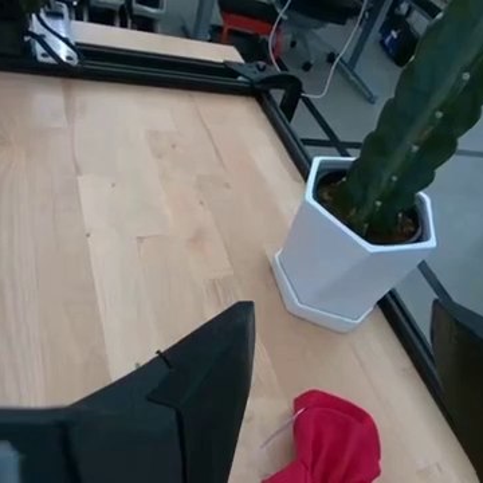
In the wrist camera image, does the white pot @ x=338, y=273 need to be moved right or left to be at the cactus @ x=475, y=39?
Right.

In the direction the gripper is pointing, would moving 16 cm take the fingertips beyond the white pot @ x=338, y=273? Return a boolean.
False

which way does the white pot @ x=338, y=273 move in the image to get to the cactus, up or down?
Up.

